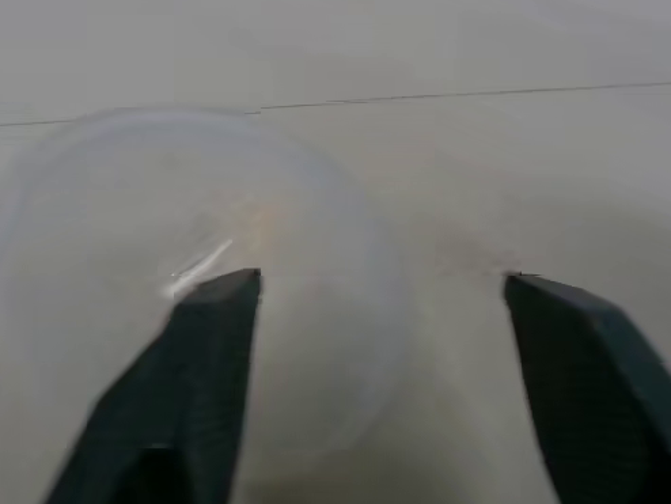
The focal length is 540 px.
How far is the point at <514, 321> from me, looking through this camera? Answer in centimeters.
9.6 centimeters

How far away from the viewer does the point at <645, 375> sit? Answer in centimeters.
6.3 centimeters

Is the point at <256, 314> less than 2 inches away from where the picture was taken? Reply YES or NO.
NO

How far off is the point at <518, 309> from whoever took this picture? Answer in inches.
3.7 inches

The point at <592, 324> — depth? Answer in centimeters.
7.1 centimeters

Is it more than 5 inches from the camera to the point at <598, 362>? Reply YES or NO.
NO

